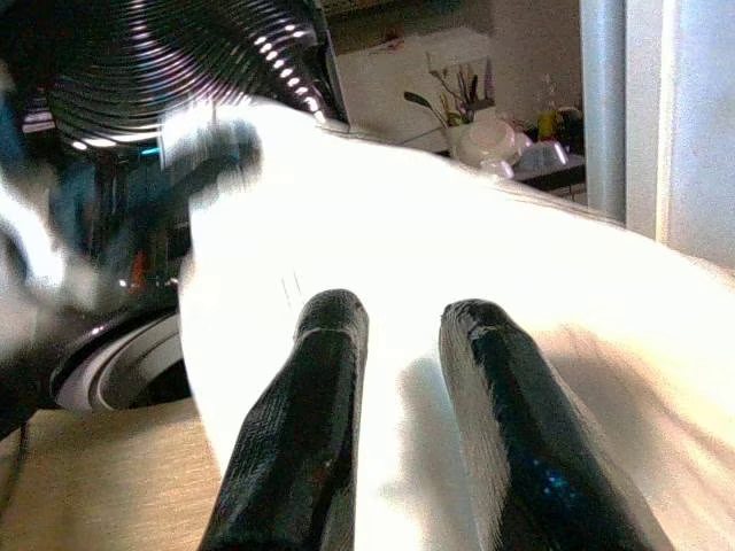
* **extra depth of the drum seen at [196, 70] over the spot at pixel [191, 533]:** 22 centimetres
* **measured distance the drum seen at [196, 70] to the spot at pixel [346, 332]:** 64 centimetres
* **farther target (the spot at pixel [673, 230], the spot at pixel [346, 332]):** The spot at pixel [673, 230]
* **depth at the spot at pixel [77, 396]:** 55 centimetres
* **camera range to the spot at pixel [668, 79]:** 25 centimetres
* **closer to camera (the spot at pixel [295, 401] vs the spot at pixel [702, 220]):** The spot at pixel [295, 401]
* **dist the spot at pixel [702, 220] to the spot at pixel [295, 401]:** 28 centimetres
